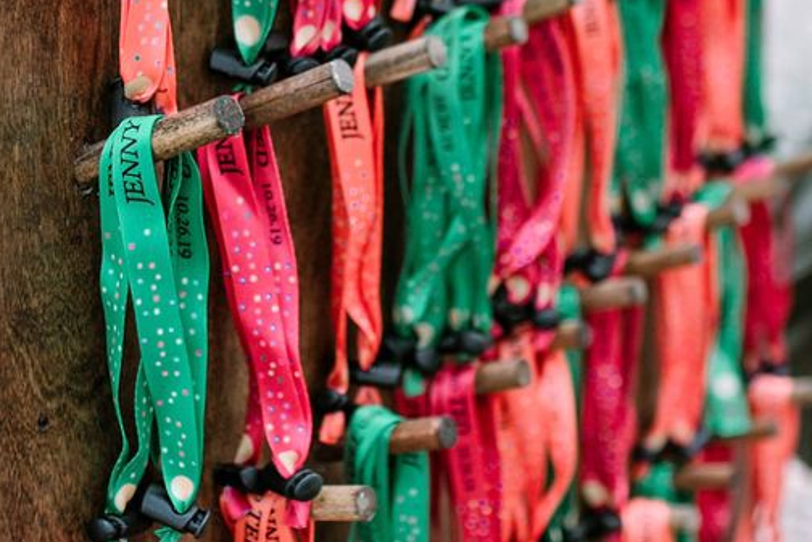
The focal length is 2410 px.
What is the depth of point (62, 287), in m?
0.957
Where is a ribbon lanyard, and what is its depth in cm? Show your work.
Position in the image: (160, 316)
Edge pixels: (145, 118), (163, 541)
Size in the image = sqrt((163 - 145)^2 + (541 - 118)^2) = 423 px
Actual size: about 16.7 cm
Distance = focal length * actual size / size in the image = 2410 * 16.7 / 423 = 95.1 cm
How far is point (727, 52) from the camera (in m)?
1.279
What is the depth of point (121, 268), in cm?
95.0
